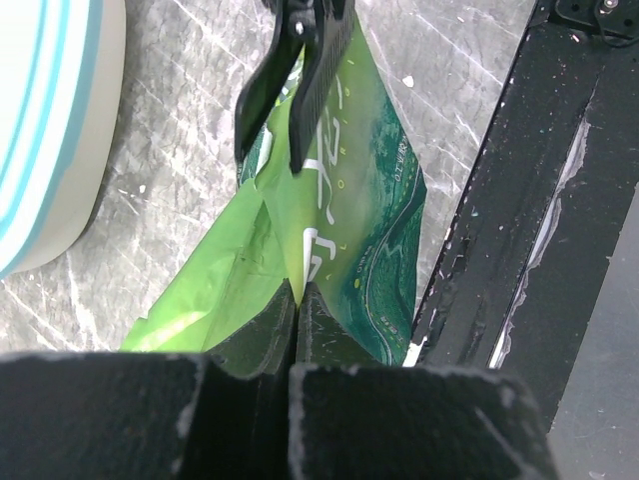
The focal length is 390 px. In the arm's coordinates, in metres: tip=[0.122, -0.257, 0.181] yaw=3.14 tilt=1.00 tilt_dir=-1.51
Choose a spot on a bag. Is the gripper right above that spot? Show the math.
Bag: at (335, 225)
Going straight down, the gripper lands at: (331, 289)
Error right in the picture ≈ 0.012 m
Error up in the picture ≈ 0.024 m
Picture right, in the arm's axes = (cos(yaw), sin(yaw)) = (cos(3.14), sin(3.14)) = (-1.000, 0.002)
Picture up, in the arm's axes = (-sin(yaw), cos(yaw)) = (-0.002, -1.000)
Move = error right × picture right + error up × picture up = 0.012 × (-1.000, 0.002) + 0.024 × (-0.002, -1.000) = (-0.012, -0.024) m
Goal = tip + move = (0.122, -0.257) + (-0.012, -0.024) = (0.110, -0.281) m
Length of the move = √((-0.012)² + (-0.024)²) = 0.027 m
Lined up (within 0.02 m)? 0.027 ≥ 0.02, so no
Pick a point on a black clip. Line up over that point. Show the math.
Black clip: at (318, 25)
Going straight down, the gripper lands at: (331, 289)
Error right in the picture ≈ 0.010 m (measured parallel to the ground, though from here the point appears left of the landing spot)
Error up in the picture ≈ 0.073 m
Picture right, in the arm's axes = (cos(yaw), sin(yaw)) = (cos(3.14), sin(3.14)) = (-1.000, 0.002)
Picture up, in the arm's axes = (-sin(yaw), cos(yaw)) = (-0.002, -1.000)
Move = error right × picture right + error up × picture up = 0.010 × (-1.000, 0.002) + 0.073 × (-0.002, -1.000) = (-0.010, -0.073) m
Goal = tip + move = (0.122, -0.257) + (-0.010, -0.073) = (0.112, -0.330) m
Length of the move = √((-0.010)² + (-0.073)²) = 0.074 m
Lined up already (within 0.02 m)? 0.074 ≥ 0.02, so no
